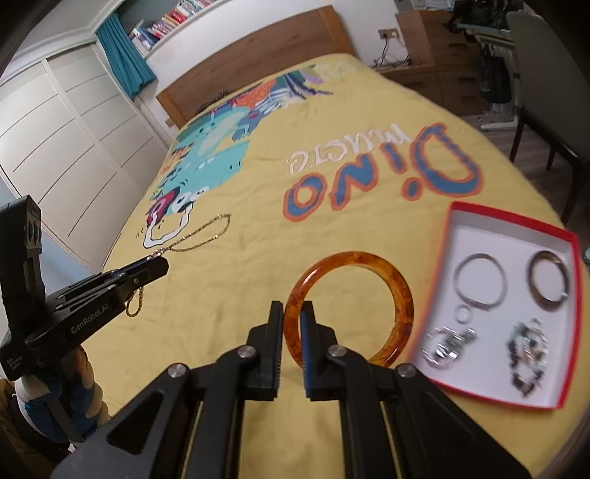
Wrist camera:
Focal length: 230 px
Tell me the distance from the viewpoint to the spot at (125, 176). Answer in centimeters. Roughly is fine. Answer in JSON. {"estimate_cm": 130}
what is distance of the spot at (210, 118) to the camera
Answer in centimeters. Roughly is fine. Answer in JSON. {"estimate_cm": 122}
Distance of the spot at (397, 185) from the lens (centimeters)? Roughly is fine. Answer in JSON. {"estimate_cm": 31}
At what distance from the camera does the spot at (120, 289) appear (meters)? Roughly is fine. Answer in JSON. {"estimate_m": 0.12}
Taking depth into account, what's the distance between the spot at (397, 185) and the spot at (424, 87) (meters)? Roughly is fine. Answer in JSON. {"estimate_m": 1.40}
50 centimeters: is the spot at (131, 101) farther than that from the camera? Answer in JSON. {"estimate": true}
